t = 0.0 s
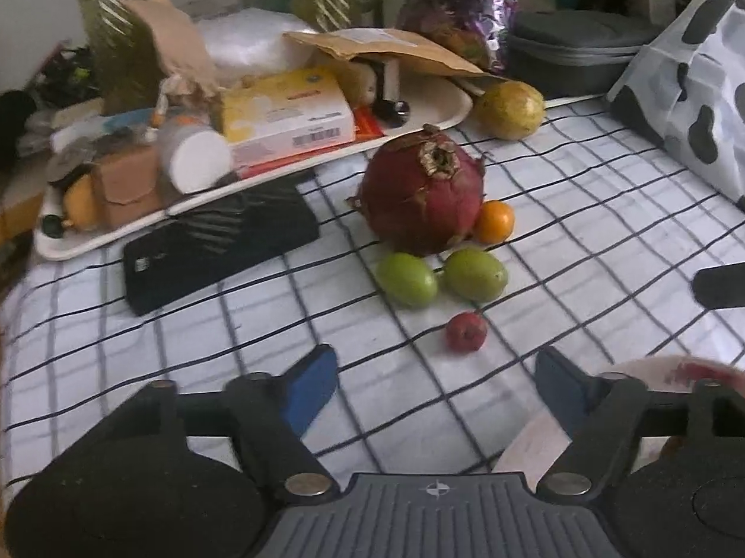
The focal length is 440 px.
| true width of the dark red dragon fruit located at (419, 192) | 7.3 centimeters |
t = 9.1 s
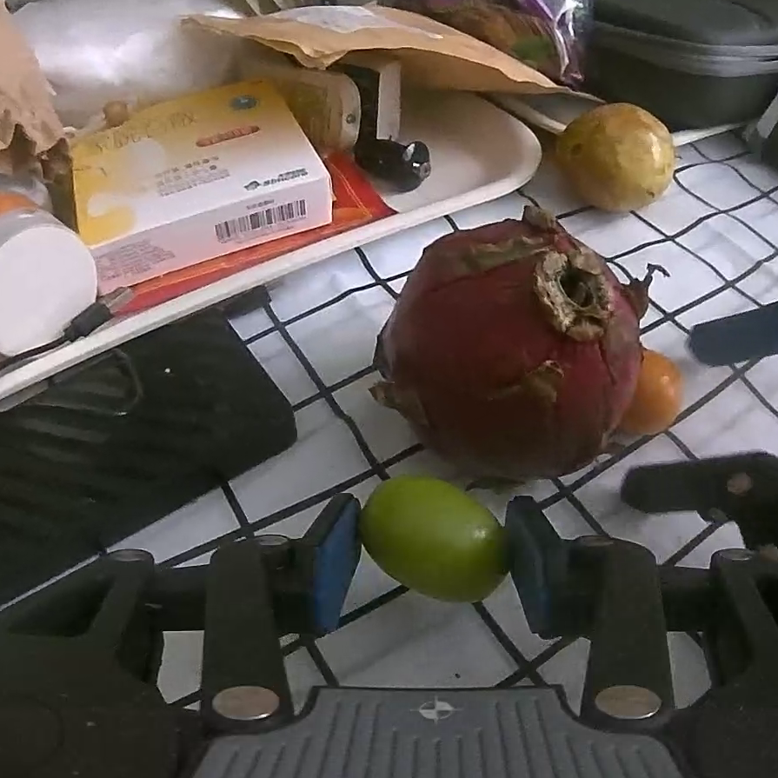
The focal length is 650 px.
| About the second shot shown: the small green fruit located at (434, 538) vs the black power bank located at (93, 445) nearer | the small green fruit |
